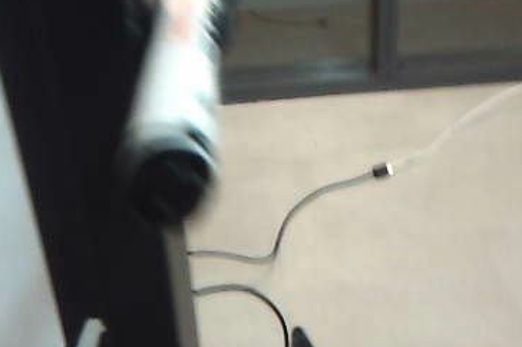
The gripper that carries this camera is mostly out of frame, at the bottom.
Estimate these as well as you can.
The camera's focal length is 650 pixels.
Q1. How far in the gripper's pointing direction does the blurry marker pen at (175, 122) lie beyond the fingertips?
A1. 3cm

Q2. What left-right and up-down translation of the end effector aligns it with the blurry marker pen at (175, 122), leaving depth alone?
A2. left 1cm, then up 2cm

